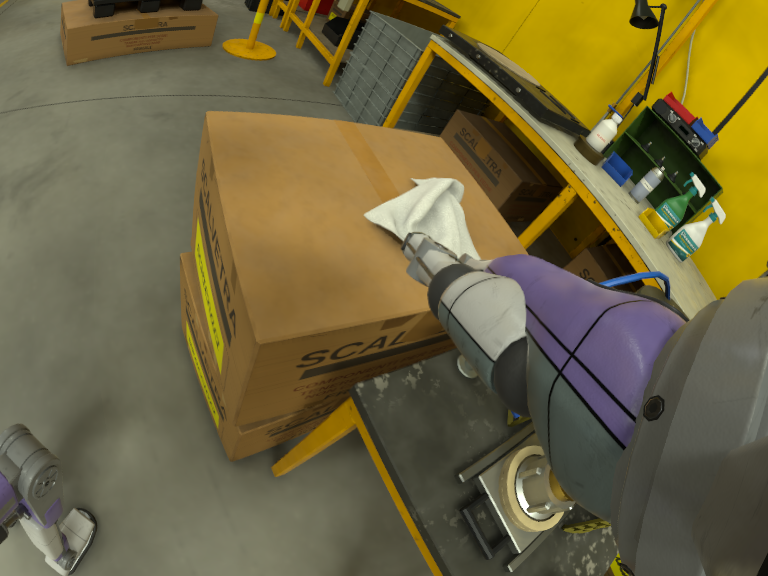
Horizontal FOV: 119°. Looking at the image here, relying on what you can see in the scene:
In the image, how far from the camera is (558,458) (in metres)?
0.062

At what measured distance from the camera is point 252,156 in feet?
1.527

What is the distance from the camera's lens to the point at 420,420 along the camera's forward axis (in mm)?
394

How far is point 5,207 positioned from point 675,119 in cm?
259.8

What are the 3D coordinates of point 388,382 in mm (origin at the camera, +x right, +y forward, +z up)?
(5, 406, -106)

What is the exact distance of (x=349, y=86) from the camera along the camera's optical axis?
2018mm

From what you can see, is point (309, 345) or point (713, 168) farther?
point (713, 168)

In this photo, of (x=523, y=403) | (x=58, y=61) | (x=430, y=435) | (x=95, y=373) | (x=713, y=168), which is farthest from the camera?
(x=58, y=61)

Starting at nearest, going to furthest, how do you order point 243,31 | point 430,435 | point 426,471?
1. point 426,471
2. point 430,435
3. point 243,31

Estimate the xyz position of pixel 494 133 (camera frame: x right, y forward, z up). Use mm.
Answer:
(525, 1597, 734)

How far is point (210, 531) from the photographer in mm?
668

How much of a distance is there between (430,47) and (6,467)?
1828 millimetres

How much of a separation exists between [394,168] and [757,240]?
170.7 centimetres

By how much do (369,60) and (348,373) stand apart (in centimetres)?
191.9

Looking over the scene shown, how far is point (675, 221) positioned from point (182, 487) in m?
1.822

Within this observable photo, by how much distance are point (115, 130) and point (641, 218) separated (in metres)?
2.114

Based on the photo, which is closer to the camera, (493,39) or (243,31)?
(493,39)

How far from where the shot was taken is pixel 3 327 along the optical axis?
2.090 ft

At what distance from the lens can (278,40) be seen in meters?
2.408

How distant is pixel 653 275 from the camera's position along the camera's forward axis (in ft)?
1.151

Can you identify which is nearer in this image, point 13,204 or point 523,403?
point 523,403

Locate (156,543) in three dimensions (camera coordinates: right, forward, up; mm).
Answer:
(-521, 589, -585)

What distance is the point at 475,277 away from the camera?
11.3 cm
